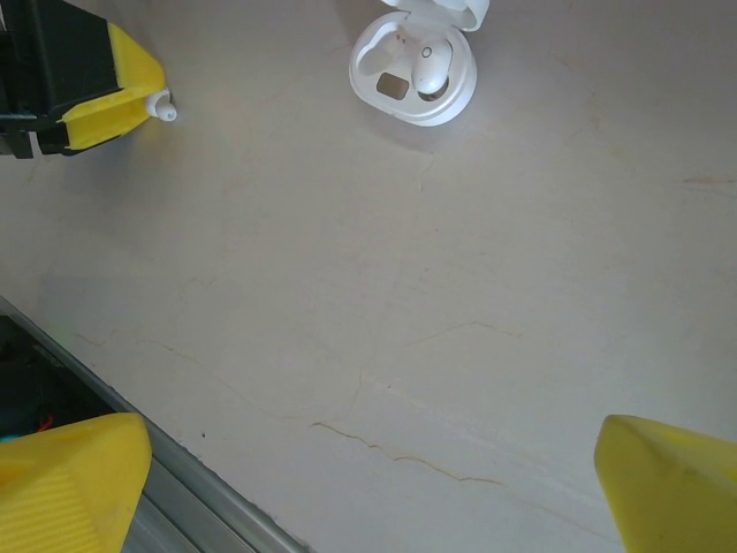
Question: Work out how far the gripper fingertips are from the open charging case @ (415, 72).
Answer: 146 millimetres

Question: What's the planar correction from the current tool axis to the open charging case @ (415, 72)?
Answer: 17 millimetres right and 64 millimetres up

